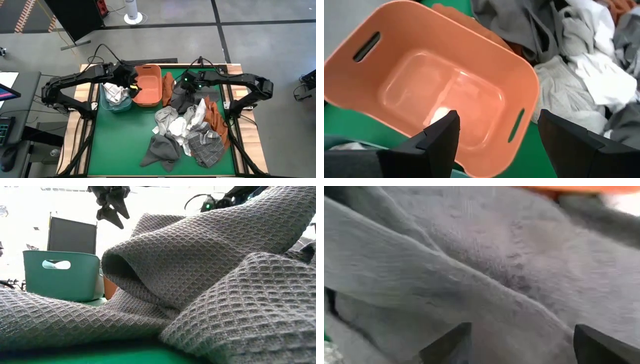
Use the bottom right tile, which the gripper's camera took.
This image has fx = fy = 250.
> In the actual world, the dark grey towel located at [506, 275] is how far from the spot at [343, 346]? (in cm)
About 9.6 centimeters.
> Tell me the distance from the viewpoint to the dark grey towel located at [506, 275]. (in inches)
About 4.5 inches.
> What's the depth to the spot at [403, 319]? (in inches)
About 5.1 inches.
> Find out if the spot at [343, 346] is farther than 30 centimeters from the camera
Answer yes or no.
No.
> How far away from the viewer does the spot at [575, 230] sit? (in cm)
About 13.7 centimeters.
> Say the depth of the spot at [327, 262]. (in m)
About 0.115 meters.
